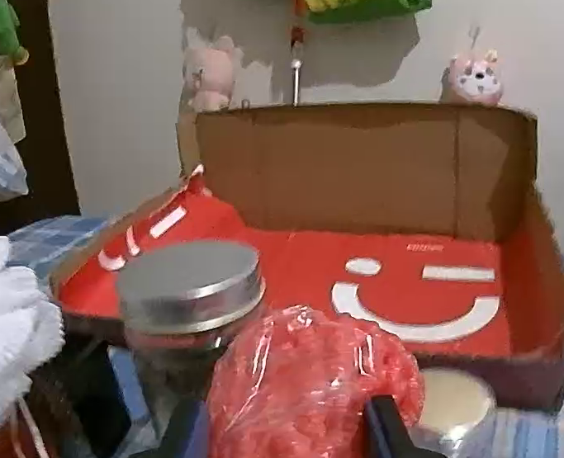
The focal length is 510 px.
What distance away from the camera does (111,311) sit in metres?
0.394

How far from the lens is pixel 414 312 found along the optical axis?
381mm

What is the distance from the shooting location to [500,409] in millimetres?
264

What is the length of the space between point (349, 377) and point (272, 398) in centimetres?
1.9

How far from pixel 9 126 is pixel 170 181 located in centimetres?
59.4

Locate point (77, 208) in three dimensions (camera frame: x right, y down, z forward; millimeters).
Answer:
(-799, -93, 1886)

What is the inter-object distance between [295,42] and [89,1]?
0.787 metres

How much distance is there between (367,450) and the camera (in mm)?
103

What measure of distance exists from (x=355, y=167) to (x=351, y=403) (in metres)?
0.422

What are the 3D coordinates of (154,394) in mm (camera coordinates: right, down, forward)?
(-51, 65, 190)

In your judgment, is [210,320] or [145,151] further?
[145,151]

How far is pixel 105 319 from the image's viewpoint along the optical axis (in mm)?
338

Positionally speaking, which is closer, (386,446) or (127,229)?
(386,446)

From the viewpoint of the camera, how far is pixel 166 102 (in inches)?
63.68

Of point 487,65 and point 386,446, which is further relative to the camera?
point 487,65

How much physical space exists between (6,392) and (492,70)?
1.295m

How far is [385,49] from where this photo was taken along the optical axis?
1.322m

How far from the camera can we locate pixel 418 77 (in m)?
1.319

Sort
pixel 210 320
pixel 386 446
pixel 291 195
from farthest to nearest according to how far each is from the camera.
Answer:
1. pixel 291 195
2. pixel 210 320
3. pixel 386 446

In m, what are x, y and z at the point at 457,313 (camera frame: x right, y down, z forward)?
(0.135, 0.064, 0.373)

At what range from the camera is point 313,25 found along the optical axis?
1364mm

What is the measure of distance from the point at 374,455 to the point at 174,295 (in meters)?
0.094

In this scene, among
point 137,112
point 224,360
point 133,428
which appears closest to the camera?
point 224,360
